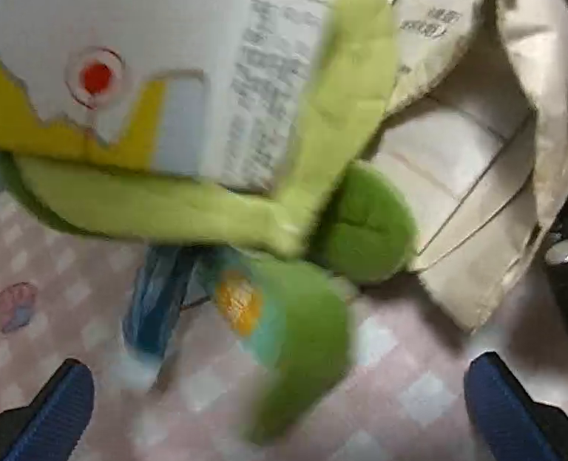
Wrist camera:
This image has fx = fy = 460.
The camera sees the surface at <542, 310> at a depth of 12.5cm.
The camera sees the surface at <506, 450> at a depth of 7.9cm.
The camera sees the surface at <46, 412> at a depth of 8.3cm.
